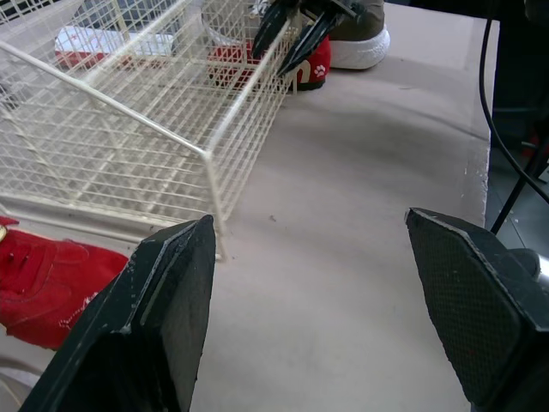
Between point x=363, y=378 and point x=277, y=125, which is further from where the shot was taken?
Answer: Point x=277, y=125.
Determine whether point x=39, y=224 is located at a distance greater than 0.16 metres from the camera. Return a boolean.
Answer: True
Please determine how far apart point x=82, y=321 and point x=377, y=23 are.
Answer: 0.478 metres.
How much distance separates the camera from point x=377, y=23?
Answer: 0.430 metres.
